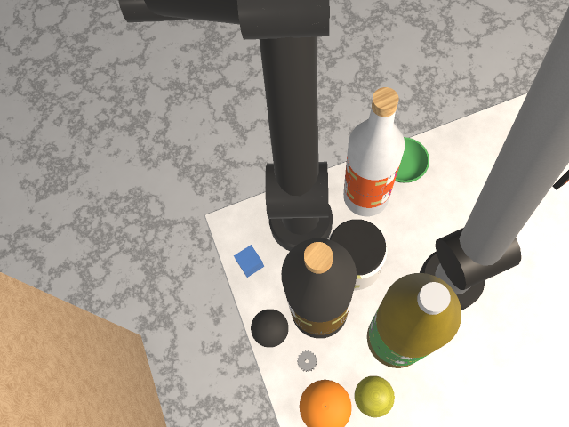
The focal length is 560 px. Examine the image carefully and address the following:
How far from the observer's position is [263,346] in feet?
2.71

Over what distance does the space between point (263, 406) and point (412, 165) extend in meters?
0.83

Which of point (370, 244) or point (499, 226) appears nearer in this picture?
point (499, 226)

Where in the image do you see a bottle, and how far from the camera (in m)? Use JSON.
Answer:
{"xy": [373, 157], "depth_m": 0.726}

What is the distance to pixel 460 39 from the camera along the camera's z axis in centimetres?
181.2

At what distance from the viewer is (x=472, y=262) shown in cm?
67.4

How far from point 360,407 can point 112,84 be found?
1.44 metres

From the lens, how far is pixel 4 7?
77.87 inches

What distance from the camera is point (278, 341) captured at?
0.81m

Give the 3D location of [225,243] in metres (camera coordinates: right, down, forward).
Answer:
(-0.097, 0.049, 0.915)

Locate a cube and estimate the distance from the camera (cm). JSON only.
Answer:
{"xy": [249, 261], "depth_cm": 86.7}

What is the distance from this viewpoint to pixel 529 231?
88.9cm

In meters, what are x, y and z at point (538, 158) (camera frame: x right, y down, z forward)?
(0.207, -0.045, 0.453)

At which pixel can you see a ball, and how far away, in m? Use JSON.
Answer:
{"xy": [269, 327], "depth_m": 0.807}

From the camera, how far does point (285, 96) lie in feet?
1.99

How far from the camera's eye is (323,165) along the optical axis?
758 millimetres

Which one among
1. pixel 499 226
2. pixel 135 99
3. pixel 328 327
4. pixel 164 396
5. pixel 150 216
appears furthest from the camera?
pixel 135 99

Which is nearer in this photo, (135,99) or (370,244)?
(370,244)

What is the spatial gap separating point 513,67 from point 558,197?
39.51 inches

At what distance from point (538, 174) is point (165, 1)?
19.22 inches

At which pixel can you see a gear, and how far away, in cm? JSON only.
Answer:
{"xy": [305, 365], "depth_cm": 82.1}
